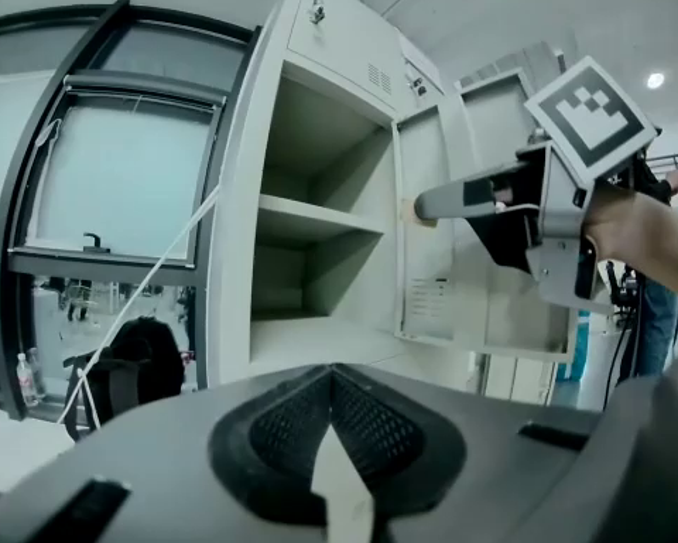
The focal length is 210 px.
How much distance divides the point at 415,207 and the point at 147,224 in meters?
0.983

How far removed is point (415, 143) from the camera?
349 millimetres

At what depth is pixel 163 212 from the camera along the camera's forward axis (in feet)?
2.314

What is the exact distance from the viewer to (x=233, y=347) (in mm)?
198

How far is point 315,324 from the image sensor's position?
45.2cm

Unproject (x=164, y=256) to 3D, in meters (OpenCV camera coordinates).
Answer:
(-0.456, -0.035, 0.460)

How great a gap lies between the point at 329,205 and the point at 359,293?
280 mm

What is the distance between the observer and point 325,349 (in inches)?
10.89

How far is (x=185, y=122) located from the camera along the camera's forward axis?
2.402ft

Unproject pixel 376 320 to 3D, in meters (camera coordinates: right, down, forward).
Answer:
(0.075, 0.098, 0.419)

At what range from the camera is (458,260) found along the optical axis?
287 mm

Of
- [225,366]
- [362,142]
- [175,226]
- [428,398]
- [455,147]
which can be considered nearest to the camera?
[428,398]

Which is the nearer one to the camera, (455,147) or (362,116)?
(455,147)

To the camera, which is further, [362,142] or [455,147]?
[362,142]

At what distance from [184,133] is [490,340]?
1.268 m

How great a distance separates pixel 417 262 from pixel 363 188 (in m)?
0.233

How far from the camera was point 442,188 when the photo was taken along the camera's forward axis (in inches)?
6.42
